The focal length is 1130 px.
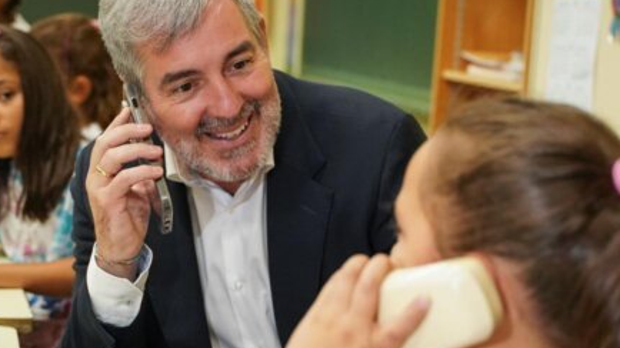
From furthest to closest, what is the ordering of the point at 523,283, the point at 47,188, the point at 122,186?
1. the point at 47,188
2. the point at 122,186
3. the point at 523,283

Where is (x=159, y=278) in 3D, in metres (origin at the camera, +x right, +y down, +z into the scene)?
(-0.27, 0.19, 2.01)

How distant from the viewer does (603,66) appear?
3.02 m

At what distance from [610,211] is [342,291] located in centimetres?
27

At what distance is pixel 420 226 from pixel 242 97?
846 millimetres

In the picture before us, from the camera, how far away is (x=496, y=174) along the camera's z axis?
3.47 feet

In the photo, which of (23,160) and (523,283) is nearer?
(523,283)

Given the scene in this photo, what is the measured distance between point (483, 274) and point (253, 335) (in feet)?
3.43

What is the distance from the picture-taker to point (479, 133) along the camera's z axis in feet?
3.63

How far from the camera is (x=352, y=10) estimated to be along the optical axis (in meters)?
5.23

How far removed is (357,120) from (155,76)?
14.8 inches

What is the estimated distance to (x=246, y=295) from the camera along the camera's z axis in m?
2.01

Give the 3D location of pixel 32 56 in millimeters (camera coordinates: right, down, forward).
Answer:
(-719, -305, 2919)

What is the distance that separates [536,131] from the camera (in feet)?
3.48

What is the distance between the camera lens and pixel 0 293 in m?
2.49

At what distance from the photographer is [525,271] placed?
104cm

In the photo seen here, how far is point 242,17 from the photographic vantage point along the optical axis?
1913 millimetres

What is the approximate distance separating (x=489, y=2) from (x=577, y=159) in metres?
2.90

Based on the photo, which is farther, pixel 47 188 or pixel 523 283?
pixel 47 188

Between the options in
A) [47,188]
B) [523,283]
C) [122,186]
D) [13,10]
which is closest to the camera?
[523,283]

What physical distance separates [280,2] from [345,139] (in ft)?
14.5

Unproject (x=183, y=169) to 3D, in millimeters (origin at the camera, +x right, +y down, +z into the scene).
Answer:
(-226, -9, 2014)
